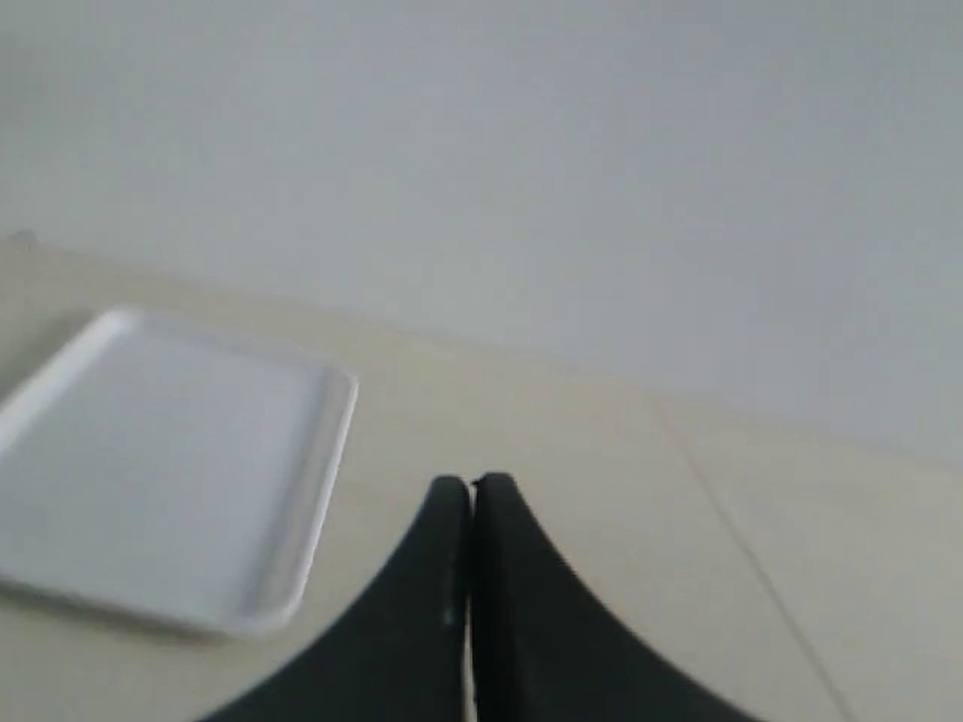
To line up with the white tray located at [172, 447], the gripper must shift left.
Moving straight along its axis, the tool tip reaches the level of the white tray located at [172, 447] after thirty-one centimetres.
